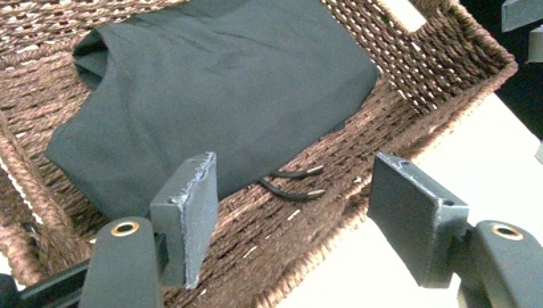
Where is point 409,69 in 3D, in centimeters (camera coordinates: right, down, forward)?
(16.4, -10.0, 34.1)

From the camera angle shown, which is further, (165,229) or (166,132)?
(166,132)

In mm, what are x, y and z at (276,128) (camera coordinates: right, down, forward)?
(4, -22, 244)

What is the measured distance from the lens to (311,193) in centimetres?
27.4

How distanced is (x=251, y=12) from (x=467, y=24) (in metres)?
0.214

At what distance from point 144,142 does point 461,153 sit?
0.384 metres

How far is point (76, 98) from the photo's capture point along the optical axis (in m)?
0.244

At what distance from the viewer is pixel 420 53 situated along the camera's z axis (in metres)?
0.324

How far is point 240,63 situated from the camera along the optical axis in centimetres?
25.6

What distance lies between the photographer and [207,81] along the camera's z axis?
0.746ft

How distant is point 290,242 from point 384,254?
0.145 metres

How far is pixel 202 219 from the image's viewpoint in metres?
0.083

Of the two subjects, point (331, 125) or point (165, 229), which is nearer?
point (165, 229)

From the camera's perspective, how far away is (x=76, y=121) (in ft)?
0.559

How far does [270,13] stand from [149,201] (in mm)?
230

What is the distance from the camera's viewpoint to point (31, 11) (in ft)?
0.709

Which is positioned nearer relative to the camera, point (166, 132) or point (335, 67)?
point (166, 132)

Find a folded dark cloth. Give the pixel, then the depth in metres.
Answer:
(221,94), 0.228 metres
